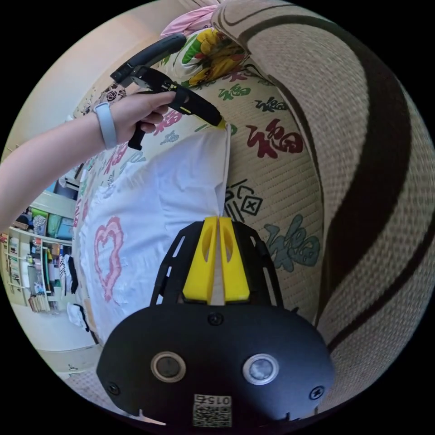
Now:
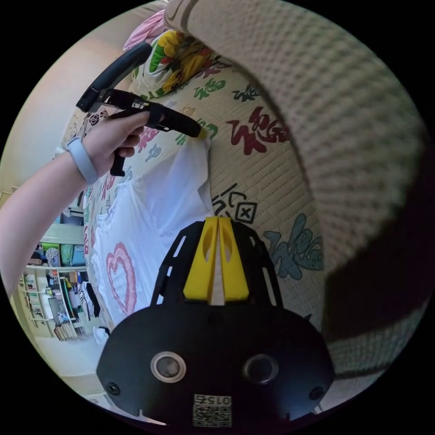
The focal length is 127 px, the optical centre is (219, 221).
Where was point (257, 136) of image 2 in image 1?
[270, 143]
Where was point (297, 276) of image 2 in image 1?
[289, 268]
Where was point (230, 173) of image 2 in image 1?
[242, 169]
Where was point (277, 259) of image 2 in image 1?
[273, 250]
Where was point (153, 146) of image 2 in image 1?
[170, 132]
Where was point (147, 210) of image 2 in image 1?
[154, 189]
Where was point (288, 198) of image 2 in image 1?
[290, 199]
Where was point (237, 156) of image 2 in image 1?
[251, 157]
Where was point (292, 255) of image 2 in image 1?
[287, 249]
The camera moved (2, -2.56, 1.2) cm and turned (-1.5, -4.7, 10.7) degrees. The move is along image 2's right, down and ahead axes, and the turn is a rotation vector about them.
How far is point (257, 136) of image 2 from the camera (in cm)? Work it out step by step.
In image 1: (270, 143)
Lens distortion: too large to triangulate
Depth by eye ~ 16.4 cm
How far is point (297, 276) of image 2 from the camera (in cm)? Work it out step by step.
In image 1: (289, 268)
Lens distortion: too large to triangulate
Depth by eye ~ 12.3 cm
